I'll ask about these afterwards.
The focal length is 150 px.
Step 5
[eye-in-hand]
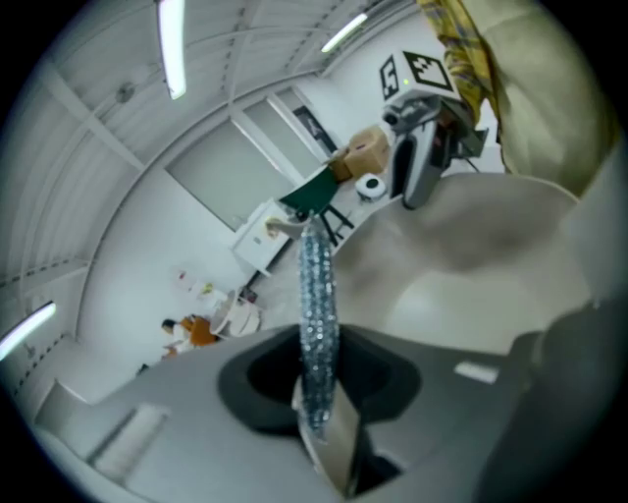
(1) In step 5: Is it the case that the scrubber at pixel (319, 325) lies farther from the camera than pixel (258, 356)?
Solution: yes
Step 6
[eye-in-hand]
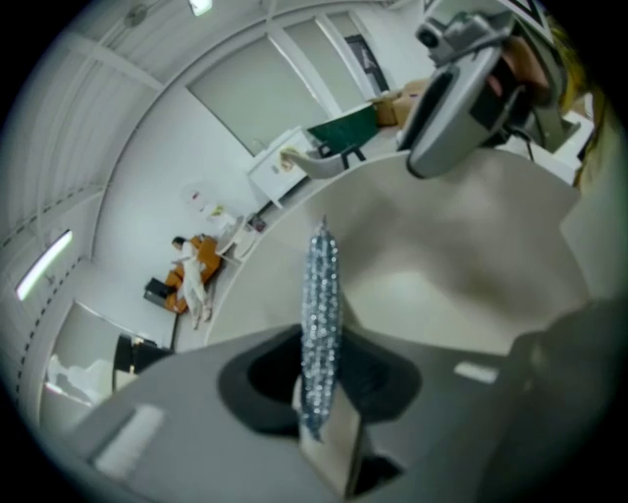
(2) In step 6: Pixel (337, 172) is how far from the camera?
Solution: Roughly 82.9 cm from the viewpoint.
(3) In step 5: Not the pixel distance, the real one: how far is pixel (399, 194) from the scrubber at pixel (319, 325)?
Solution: ~19.7 cm
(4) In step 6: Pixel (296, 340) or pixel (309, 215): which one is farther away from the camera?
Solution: It's pixel (309, 215).
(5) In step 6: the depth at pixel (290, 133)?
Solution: Its depth is about 177.8 cm.
